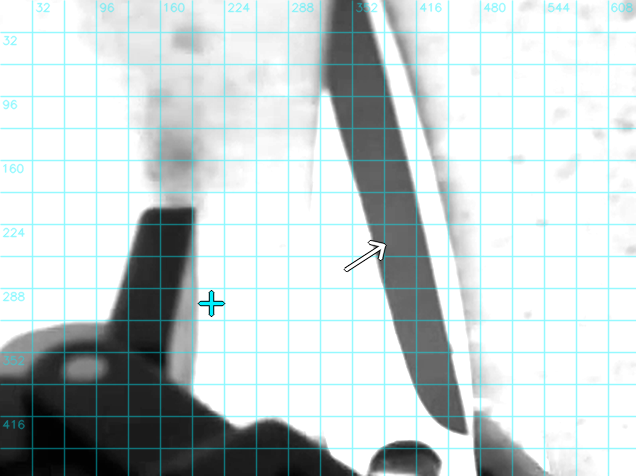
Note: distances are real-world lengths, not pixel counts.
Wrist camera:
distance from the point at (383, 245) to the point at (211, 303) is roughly 29 millimeters
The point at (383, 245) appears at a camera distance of 162 millimeters.
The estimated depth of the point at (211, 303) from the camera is 175 millimeters.
